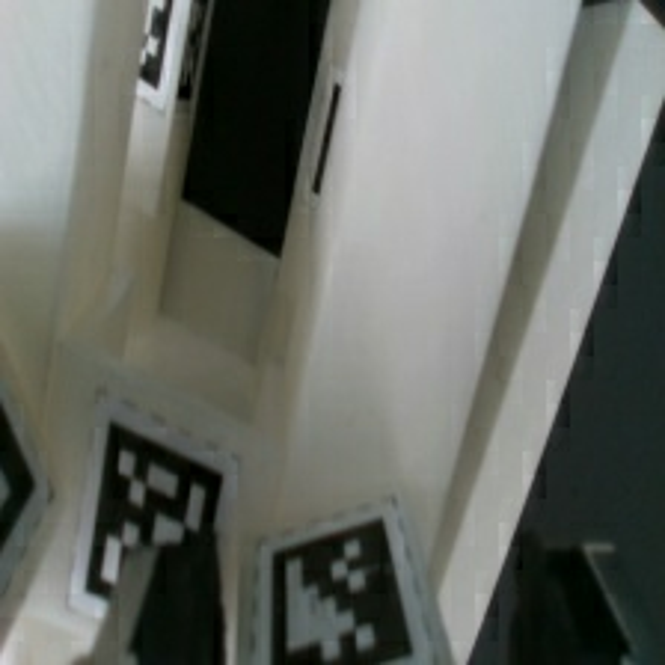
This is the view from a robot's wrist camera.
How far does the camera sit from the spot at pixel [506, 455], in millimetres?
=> 173 millimetres
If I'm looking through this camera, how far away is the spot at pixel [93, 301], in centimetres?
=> 9.3 centimetres
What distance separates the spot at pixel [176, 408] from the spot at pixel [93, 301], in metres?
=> 0.025 metres
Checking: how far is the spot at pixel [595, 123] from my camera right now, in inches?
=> 6.2 inches
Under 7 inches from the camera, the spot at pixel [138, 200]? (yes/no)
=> Yes
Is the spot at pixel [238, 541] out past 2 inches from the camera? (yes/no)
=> Yes
